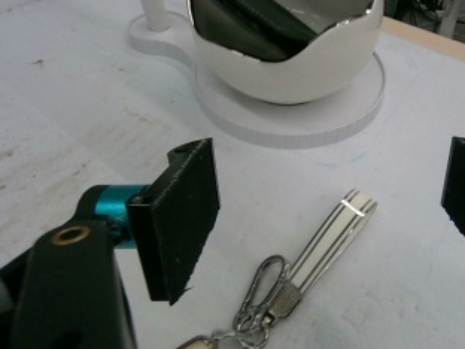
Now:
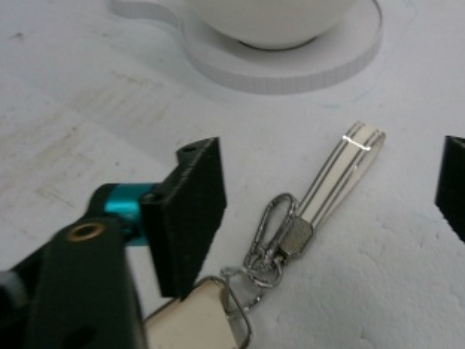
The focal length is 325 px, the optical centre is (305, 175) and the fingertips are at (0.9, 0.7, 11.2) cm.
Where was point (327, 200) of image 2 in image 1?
[319, 263]
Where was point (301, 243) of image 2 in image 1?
[289, 308]
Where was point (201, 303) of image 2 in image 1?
out of view
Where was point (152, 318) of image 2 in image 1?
out of view
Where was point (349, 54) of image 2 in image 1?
[351, 116]
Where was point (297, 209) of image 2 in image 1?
[288, 272]
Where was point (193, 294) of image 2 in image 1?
out of view
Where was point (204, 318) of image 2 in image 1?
out of view
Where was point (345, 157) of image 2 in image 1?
[341, 221]
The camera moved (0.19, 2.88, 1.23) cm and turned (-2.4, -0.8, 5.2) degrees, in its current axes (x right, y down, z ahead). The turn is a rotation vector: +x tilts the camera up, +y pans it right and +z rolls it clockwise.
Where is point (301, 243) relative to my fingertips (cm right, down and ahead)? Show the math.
Match in image 1: (289, 308)
Lens distortion: small
Corrected for the turn = (289, 308) rotated by (2.4, 0.8, -5.2) degrees = (305, 293)
Shift in y = 293 − 243 = 50 px
Pixels from centre = 293 − 175 = 118 px
Depth = (focal length × move down − pixels from centre × move ahead) ÷ shift = (325 × 2.88 − 118 × 1.23) ÷ 50 = (936 − 145.14) ÷ 50 = 790.86 ÷ 50 = 15.8 cm
Right of the camera = (x − centre x) × depth ÷ focal length = (301 − 305) × 15.8 ÷ 325 = -0.2 cm
Down from the camera = (y − centre y) × depth ÷ focal length = (243 − 175) × 15.8 ÷ 325 = 3.3 cm
Offset = (right, down, depth) − fingertips = (-0.2, 3.3, 15.8) − (0.9, 0.7, 11.2) = (-1.1, 2.6, 4.6) cm
Between the fingers? no
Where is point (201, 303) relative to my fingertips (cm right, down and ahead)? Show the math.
Match in image 1: out of view, so can't triangulate
Depth by eye ≈ 13.9 cm
Right of the camera = (x − centre x) × depth ÷ focal length = (201 − 305) × 13.9 ÷ 325 = -4.4 cm
Down from the camera = (y − centre y) × depth ÷ focal length = (303 − 175) × 13.9 ÷ 325 = 5.5 cm
Offset = (right, down, depth) − fingertips = (-4.4, 5.5, 13.9) − (0.9, 0.7, 11.2) = (-5.3, 4.8, 2.7) cm
Between the fingers? no
